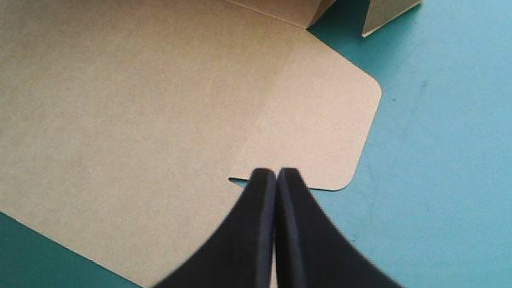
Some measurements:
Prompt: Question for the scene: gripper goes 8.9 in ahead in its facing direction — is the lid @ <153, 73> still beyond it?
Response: Yes.

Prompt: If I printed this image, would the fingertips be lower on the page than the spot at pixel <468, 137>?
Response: Yes.

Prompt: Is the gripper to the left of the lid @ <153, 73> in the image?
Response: No.

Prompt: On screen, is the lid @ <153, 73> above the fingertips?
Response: Yes.

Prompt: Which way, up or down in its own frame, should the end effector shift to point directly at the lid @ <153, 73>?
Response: Down.

